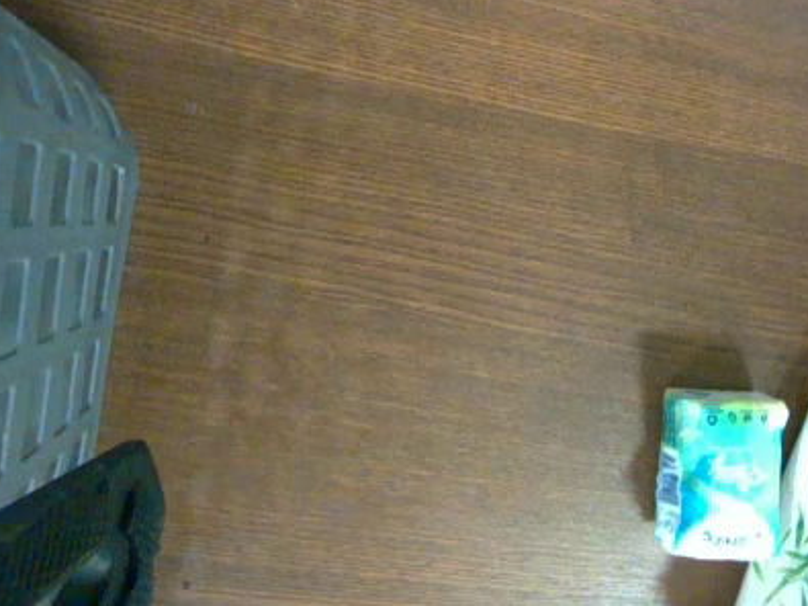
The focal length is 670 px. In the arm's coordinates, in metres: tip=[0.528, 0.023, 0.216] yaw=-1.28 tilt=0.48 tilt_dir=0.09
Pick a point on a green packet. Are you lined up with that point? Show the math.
Green packet: at (721, 451)
Going straight down, the gripper lands at: (442, 313)
Error right in the picture ≈ 0.124 m
Error up in the picture ≈ -0.059 m
Picture right, in the arm's axes = (cos(yaw), sin(yaw)) = (cos(-1.28), sin(-1.28)) = (0.287, -0.958)
Picture up, in the arm's axes = (-sin(yaw), cos(yaw)) = (0.958, 0.287)
Move = error right · picture right + error up · picture up = 0.124 · (0.287, -0.958) + (-0.059) · (0.958, 0.287) = (-0.021, -0.136) m
Goal = tip + move = (0.528, 0.023) + (-0.021, -0.136) = (0.507, -0.113) m
Length of the move = √((-0.021)² + (-0.136)²) = 0.138 m
Lined up (within 0.02 m)? 0.138 ≥ 0.02, so no
